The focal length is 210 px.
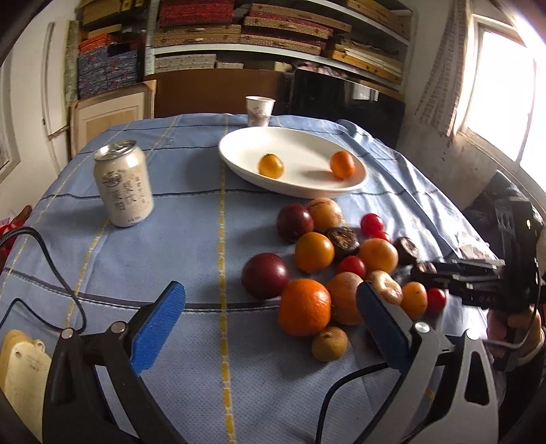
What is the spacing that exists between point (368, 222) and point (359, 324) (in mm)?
134

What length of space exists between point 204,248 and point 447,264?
29.3cm

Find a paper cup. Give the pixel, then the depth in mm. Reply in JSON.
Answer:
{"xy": [259, 111], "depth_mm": 476}

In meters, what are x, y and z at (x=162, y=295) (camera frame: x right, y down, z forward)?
(-0.051, 0.034, 0.087)

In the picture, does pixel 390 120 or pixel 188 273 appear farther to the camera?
pixel 390 120

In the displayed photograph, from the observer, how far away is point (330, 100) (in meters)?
1.156

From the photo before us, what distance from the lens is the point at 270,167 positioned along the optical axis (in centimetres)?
28.4

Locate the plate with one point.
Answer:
[239, 164]

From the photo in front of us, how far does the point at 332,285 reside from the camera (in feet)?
0.512

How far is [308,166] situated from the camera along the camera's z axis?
367mm

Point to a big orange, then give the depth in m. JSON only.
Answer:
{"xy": [304, 307], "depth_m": 0.132}

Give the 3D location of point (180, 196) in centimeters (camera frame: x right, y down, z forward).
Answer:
(-12.0, -3.8, 26.3)

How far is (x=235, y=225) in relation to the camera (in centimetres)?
23.7

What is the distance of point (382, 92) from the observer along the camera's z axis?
1.203 meters

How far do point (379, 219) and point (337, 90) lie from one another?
4.141ft

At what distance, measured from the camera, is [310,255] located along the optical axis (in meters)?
0.187

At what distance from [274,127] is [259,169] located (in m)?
0.188

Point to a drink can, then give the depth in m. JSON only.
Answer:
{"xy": [124, 188], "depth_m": 0.177}

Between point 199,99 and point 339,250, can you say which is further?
point 199,99

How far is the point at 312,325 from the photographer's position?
13.0cm

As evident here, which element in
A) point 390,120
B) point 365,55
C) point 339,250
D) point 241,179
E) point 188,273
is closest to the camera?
point 188,273
